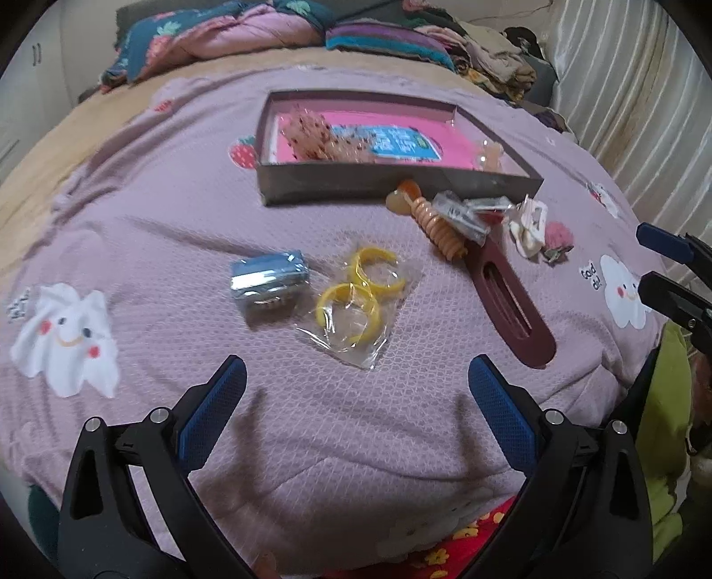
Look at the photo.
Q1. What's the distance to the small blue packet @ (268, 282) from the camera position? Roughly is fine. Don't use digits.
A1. Six inches

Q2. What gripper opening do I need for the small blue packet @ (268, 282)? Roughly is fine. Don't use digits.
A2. One inch

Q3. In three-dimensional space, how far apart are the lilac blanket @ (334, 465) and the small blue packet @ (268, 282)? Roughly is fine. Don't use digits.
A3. Four inches

